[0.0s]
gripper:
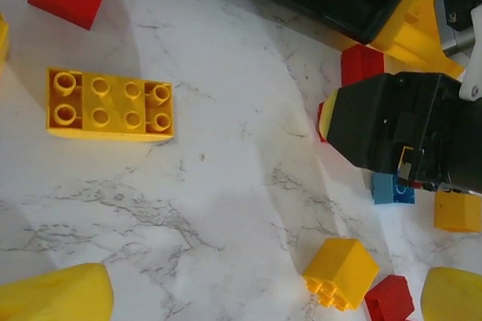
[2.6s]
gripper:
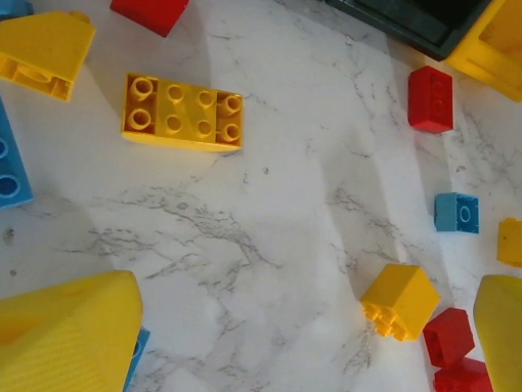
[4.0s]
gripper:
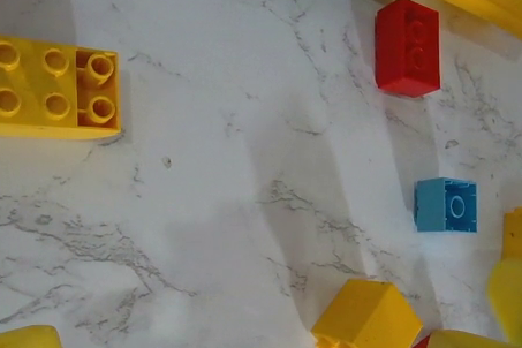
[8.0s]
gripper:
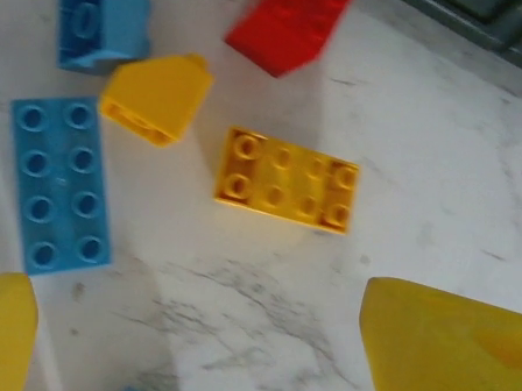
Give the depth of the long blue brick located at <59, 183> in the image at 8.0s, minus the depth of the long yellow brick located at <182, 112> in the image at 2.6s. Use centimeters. -4.4 cm
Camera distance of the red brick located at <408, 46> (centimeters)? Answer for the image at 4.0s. roughly 25.7 cm
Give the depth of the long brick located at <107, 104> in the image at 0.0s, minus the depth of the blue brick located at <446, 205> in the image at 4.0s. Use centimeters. -7.4 cm
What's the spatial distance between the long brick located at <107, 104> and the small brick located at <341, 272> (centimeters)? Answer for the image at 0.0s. roughly 17.9 cm
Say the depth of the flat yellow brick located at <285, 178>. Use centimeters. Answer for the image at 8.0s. roughly 19.0 cm
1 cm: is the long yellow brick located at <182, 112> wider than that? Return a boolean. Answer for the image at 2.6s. true
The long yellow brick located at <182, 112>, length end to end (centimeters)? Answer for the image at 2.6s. roughly 6.1 cm
